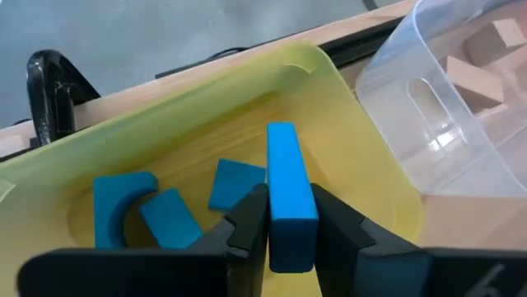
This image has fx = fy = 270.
Is the 1.1 inches finger gap too small to fit the blue bar located at [288, 194]? Format: JSON -> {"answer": false}
Give the horizontal direction the yellow bin located at [362, 157] has to move in to be centred in the image. Format: JSON -> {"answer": "left"}
Toward the yellow bin located at [362, 157], how far does the blue bar located at [288, 194] need to go in each camera direction: left/right, up/down, forward/back? Measure in inches. Use signs: + is left and up and forward. Format: JSON -> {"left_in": -2.1, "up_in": 0.4, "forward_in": 3.0}
